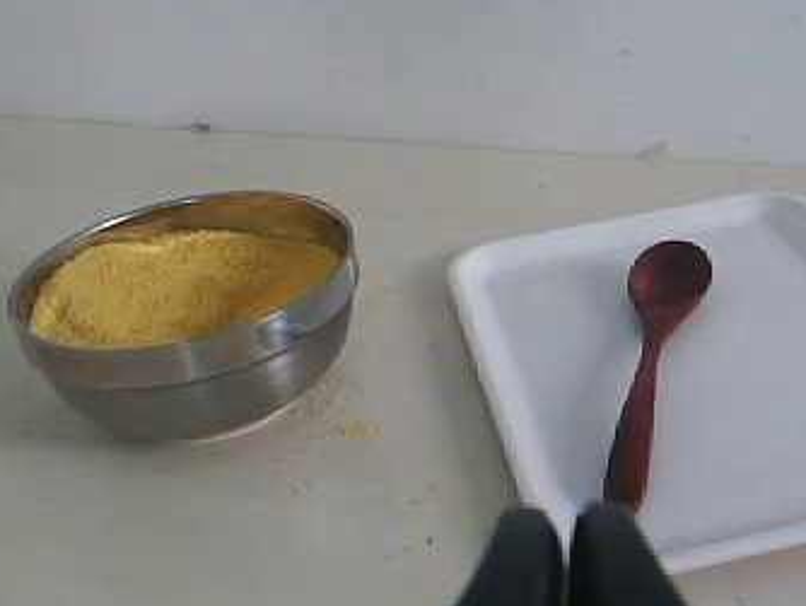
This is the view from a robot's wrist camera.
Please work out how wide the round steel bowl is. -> 12.5 centimeters.
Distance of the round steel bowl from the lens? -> 45.6 centimeters.
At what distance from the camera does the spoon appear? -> 56.2 centimeters.
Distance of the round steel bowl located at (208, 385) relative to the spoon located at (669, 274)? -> 21.7 centimeters.
